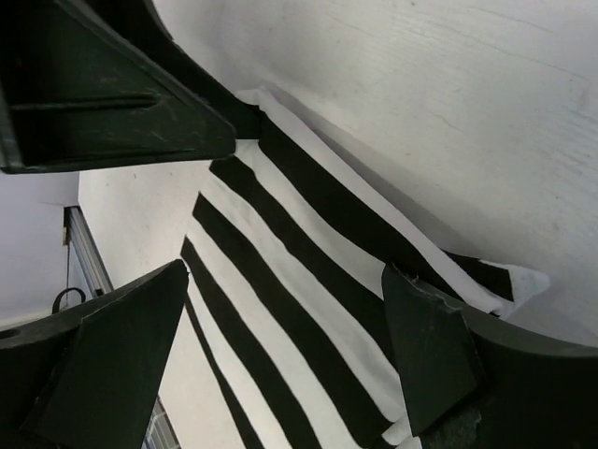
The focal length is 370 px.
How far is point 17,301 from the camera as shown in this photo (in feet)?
2.604

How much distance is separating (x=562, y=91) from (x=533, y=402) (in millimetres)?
113

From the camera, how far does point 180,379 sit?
0.393 meters

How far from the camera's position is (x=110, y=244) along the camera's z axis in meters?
0.545

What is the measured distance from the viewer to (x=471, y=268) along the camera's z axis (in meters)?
0.144

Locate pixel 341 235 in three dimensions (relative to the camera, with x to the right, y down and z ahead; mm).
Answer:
(22, 3, 188)

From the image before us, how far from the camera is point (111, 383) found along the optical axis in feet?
0.298

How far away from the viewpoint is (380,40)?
0.174 meters

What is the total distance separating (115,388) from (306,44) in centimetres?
19.5

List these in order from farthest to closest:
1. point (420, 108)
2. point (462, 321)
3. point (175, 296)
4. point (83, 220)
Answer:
point (83, 220)
point (420, 108)
point (175, 296)
point (462, 321)

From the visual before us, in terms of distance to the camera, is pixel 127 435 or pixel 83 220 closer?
pixel 127 435

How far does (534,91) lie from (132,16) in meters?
0.219

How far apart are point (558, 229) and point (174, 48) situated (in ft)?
0.731

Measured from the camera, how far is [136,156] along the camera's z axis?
5.81 inches

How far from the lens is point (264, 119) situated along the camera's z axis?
0.231m

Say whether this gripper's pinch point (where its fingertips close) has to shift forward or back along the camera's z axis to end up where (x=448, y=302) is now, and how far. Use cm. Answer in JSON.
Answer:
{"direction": "back", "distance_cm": 4.9}

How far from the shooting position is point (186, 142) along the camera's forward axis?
0.492ft

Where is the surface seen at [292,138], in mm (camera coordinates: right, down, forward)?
(-4, -53, 212)

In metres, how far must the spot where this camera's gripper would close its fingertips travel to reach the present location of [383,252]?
0.050

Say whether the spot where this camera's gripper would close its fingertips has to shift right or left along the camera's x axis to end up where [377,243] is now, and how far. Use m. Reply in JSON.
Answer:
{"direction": "right", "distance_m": 0.043}

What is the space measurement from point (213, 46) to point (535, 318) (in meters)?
0.278

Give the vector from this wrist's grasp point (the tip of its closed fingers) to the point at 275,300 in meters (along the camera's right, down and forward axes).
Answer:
(-0.009, 0.028, 0.081)

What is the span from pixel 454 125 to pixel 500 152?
2.2 centimetres

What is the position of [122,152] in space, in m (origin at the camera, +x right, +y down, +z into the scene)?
(-0.072, -0.032, 0.149)

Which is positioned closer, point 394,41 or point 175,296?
point 175,296

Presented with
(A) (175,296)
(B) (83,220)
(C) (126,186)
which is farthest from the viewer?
(B) (83,220)

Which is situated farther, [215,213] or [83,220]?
[83,220]
